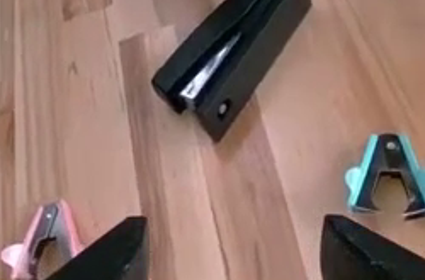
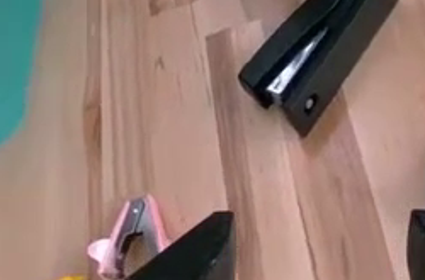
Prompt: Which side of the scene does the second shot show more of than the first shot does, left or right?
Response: left

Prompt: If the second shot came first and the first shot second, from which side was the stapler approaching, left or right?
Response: right

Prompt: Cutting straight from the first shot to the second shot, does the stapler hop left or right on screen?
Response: right

